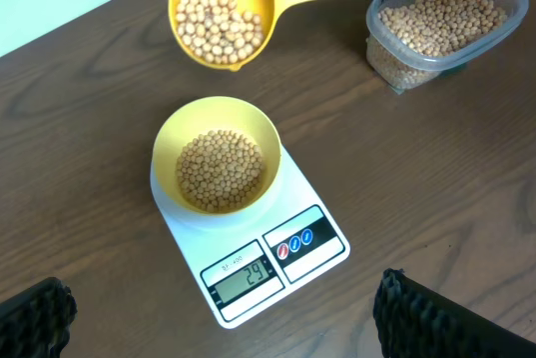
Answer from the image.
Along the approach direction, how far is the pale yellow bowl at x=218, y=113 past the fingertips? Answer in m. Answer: 0.260
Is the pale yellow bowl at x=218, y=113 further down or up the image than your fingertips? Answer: up
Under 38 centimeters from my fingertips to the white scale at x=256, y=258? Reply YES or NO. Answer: YES
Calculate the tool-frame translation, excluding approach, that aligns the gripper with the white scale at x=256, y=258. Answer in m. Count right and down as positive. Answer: 0.032, 0.142
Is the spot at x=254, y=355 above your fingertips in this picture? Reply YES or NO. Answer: NO
